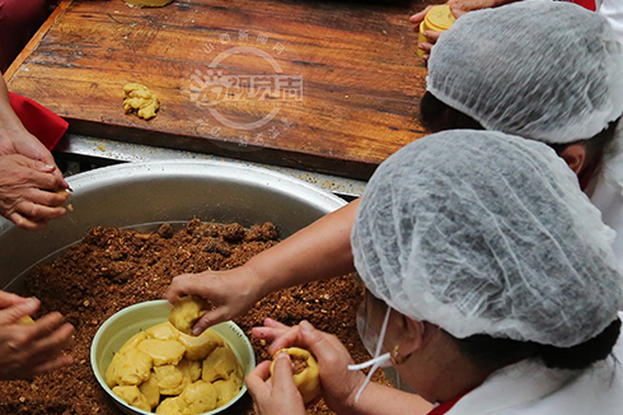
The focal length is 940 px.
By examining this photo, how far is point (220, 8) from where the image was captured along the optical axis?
3101 mm

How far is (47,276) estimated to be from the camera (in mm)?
2298

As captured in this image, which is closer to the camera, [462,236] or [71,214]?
[462,236]

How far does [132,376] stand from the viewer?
2.06 meters

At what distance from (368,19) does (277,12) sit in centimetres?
30

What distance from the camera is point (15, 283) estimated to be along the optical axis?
90.8 inches

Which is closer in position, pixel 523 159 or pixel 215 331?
pixel 523 159

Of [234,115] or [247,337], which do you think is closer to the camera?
[247,337]

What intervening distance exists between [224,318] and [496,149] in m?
0.91

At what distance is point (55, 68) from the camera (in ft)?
9.07

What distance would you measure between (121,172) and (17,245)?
31 centimetres

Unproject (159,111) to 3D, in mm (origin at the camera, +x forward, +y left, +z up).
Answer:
(2626, 434, 274)

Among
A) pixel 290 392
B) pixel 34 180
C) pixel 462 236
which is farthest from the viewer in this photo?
pixel 34 180

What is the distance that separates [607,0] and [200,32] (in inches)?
47.9

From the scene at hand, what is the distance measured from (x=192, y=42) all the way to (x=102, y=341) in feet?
3.73

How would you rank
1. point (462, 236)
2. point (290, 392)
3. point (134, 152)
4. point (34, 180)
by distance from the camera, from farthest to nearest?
point (134, 152), point (34, 180), point (290, 392), point (462, 236)

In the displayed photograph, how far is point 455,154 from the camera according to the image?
126 cm

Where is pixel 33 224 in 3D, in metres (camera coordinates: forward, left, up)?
(2.16, 0.66, -0.04)

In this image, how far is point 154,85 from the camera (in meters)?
2.72

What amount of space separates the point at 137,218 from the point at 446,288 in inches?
53.2

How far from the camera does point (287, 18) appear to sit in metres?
3.08

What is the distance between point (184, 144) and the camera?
8.44 feet

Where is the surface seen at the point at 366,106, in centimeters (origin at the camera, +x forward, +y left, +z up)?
(272, -16, 29)
